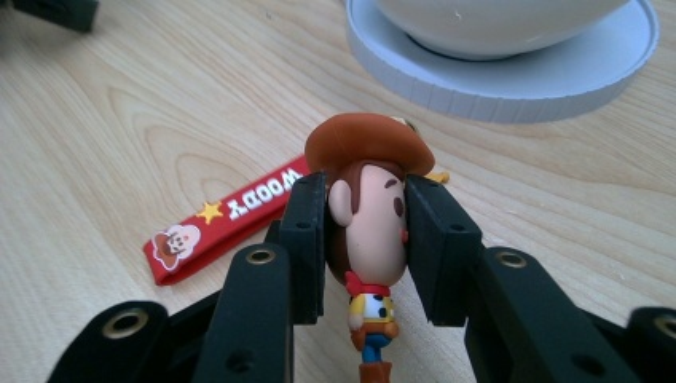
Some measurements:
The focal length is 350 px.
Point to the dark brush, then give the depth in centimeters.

I'd need a view that shows the dark brush, and this one doesn't.

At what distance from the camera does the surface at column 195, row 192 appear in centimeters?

16 cm

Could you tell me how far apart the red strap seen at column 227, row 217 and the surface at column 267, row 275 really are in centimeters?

7 cm

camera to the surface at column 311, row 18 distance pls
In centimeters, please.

23 cm

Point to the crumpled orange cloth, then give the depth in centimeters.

I don't see any crumpled orange cloth in this image.

